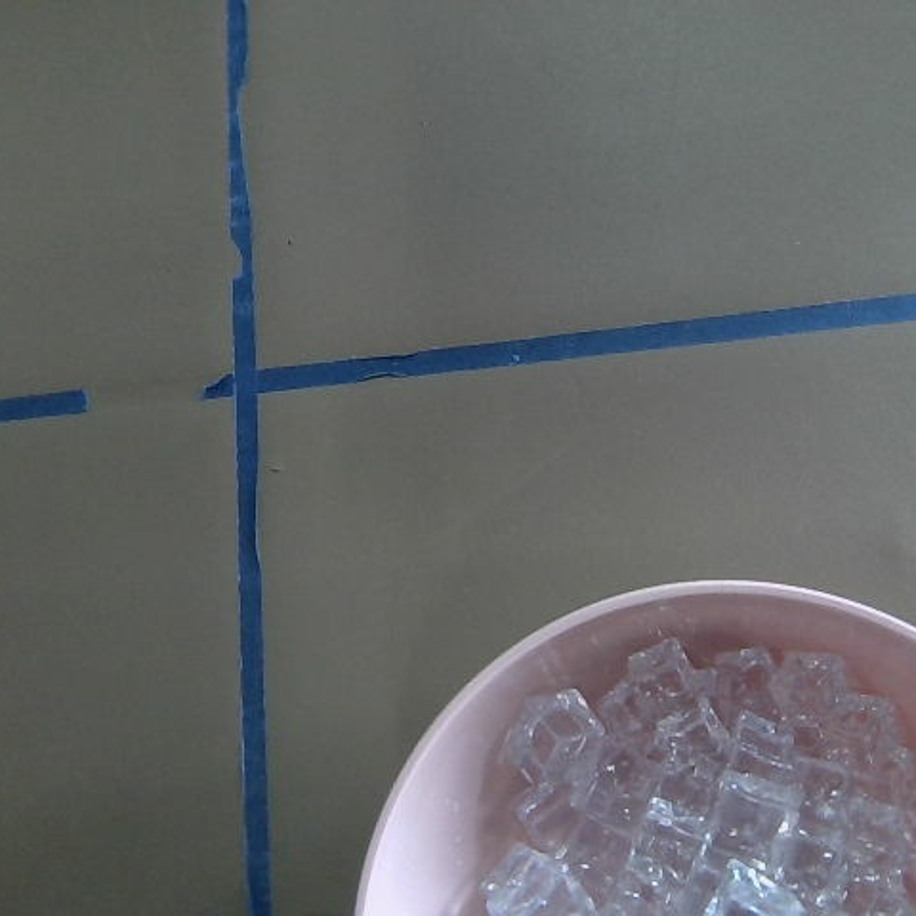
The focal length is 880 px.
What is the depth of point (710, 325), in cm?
34.4
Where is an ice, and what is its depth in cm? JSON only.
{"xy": [554, 739], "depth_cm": 29.0}
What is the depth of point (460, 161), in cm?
36.7
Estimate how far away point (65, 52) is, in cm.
40.0
